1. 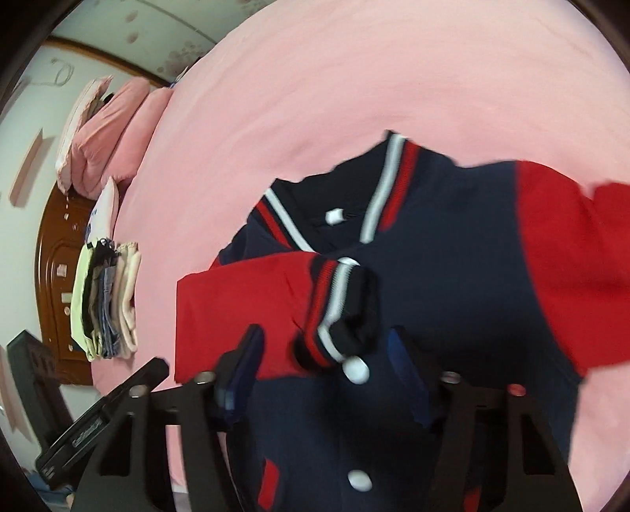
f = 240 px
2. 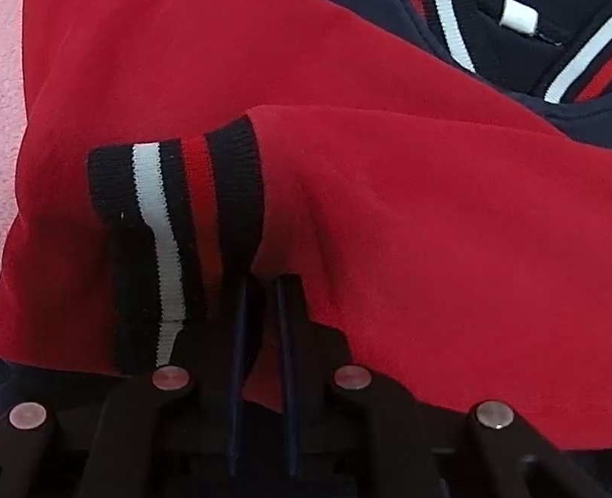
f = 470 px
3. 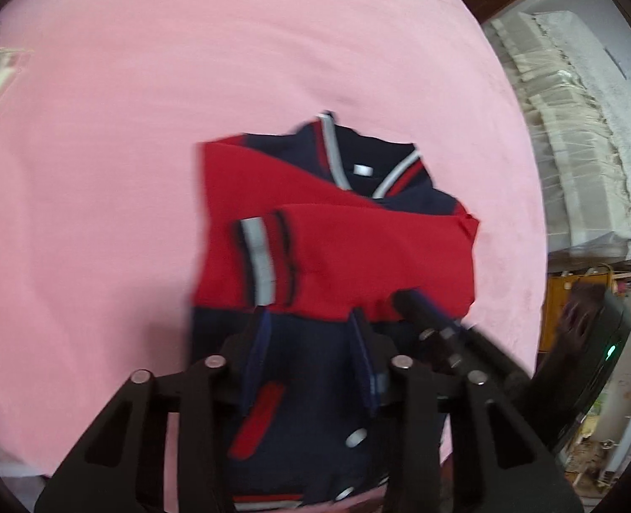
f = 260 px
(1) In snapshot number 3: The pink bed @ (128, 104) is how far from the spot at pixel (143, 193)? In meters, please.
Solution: 0.114 metres.
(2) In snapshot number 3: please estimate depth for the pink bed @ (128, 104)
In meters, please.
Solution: 0.183 metres.
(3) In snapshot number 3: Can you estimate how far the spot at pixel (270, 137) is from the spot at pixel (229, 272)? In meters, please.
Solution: 0.140 metres.
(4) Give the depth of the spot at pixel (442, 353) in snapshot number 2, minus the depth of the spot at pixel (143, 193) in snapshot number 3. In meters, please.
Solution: -0.043 metres.
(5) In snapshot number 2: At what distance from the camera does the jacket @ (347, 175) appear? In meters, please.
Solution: 0.135 metres.
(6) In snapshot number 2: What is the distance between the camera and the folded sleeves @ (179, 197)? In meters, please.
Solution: 0.119 metres.
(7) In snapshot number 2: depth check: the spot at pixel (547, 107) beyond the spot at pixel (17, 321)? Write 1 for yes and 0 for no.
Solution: 1
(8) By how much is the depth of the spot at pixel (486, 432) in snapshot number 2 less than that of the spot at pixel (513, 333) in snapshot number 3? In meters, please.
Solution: 0.307 metres.
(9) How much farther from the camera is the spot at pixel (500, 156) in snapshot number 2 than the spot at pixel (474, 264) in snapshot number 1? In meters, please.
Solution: 0.031 metres.
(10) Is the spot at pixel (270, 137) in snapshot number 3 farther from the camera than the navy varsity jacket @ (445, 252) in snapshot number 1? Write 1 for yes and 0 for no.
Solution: 1
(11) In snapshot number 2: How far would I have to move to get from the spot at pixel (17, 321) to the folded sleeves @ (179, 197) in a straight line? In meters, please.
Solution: 0.070 metres.
